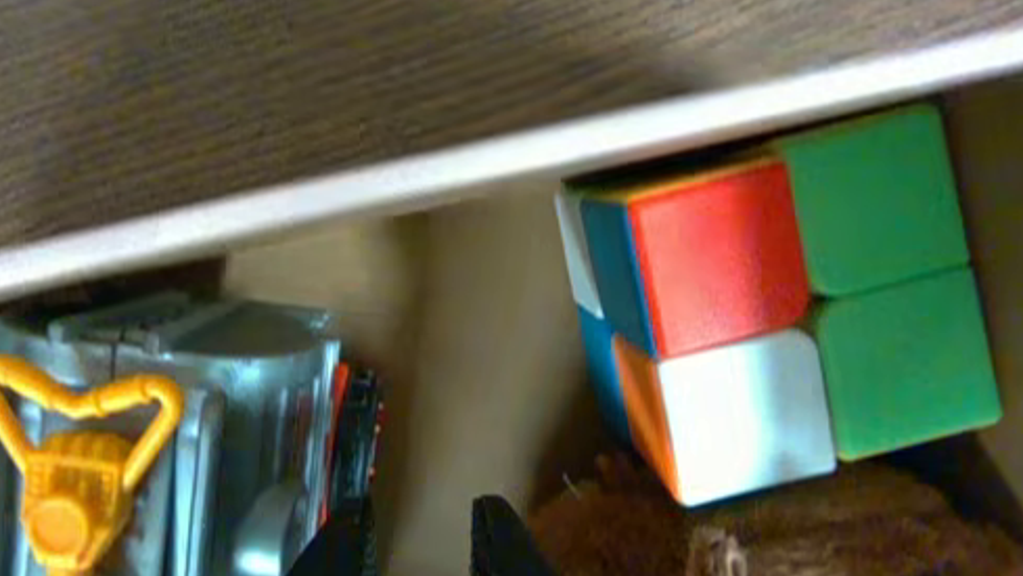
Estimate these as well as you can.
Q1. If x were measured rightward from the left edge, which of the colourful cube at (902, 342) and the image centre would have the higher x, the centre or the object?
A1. the object

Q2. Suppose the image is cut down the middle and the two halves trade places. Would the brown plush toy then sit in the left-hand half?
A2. yes

